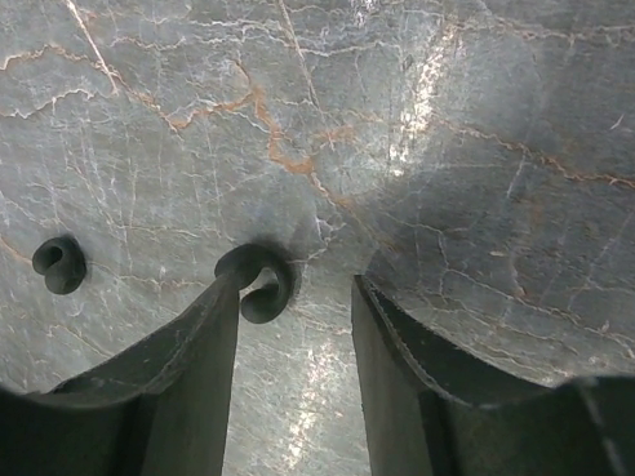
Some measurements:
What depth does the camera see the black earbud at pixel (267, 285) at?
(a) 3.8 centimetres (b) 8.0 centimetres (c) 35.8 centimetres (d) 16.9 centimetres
d
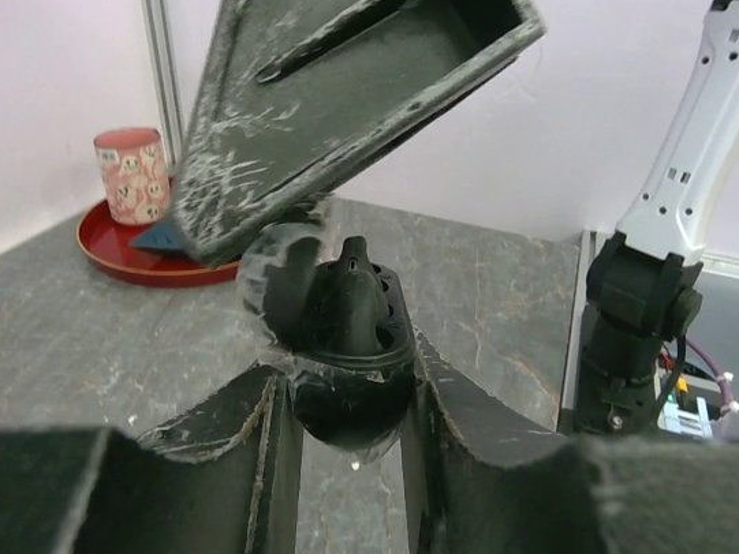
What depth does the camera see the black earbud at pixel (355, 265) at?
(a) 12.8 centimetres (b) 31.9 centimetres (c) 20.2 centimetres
a
